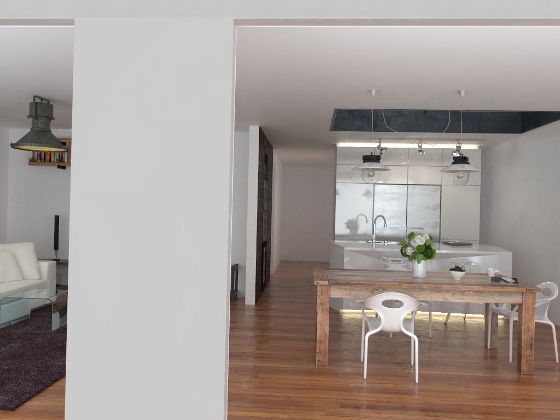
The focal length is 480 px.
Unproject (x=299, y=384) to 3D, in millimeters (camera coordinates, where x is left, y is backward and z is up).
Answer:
(-149, -3729, -1339)

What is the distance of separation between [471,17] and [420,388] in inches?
106

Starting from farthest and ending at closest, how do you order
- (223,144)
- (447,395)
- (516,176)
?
(516,176), (447,395), (223,144)

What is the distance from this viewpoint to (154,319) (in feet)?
7.77

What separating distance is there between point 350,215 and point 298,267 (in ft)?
11.6

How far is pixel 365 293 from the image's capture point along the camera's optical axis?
13.8 ft

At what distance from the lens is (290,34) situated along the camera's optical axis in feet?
10.6

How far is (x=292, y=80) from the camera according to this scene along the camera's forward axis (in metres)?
4.36

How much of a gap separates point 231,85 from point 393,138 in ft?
18.1

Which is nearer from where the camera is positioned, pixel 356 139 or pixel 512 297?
pixel 512 297

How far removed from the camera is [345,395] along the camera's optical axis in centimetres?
353

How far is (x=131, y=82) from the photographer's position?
238cm

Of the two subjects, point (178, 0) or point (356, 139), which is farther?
point (356, 139)

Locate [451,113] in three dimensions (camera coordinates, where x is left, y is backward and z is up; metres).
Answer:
(-2.45, -6.92, 1.38)

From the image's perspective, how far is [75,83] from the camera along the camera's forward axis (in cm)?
240

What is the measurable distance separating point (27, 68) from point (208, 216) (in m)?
2.89

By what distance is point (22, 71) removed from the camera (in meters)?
4.31

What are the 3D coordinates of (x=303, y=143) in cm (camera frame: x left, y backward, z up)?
(-40, -839, 116)

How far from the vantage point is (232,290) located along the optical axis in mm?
6984

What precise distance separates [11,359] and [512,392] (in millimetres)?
4047

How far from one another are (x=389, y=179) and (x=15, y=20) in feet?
21.6

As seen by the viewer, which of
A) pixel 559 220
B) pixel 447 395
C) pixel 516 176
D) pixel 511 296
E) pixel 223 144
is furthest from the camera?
pixel 516 176

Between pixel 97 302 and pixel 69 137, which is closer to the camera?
pixel 97 302
